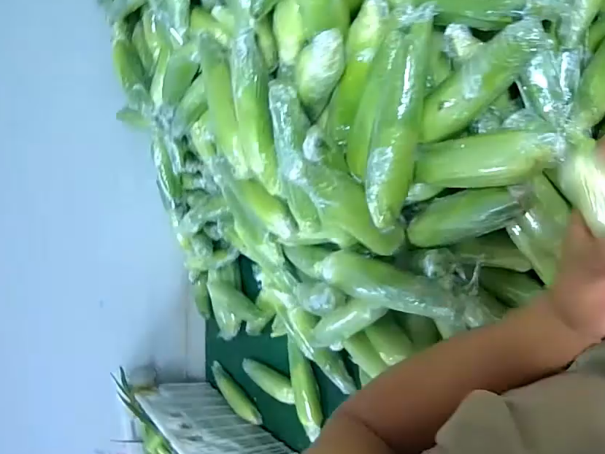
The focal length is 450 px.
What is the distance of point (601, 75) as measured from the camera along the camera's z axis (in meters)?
0.43

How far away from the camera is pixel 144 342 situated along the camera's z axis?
60.12 inches

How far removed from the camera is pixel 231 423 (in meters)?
1.08

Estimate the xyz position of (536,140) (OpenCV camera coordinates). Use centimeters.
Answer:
(21.0, -7.9, 36.2)

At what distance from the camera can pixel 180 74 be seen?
0.81 m

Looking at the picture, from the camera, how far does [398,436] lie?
32.1 centimetres

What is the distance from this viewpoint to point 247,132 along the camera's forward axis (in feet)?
2.07

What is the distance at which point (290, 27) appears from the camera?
0.56 meters

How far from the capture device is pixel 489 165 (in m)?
0.42

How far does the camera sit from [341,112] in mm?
565

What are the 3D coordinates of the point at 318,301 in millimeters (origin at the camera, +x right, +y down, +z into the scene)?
(21, 105, 639)

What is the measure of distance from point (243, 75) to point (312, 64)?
14.2 centimetres

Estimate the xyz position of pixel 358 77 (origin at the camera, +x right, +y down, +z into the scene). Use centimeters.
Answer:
(6.3, -18.1, 52.2)
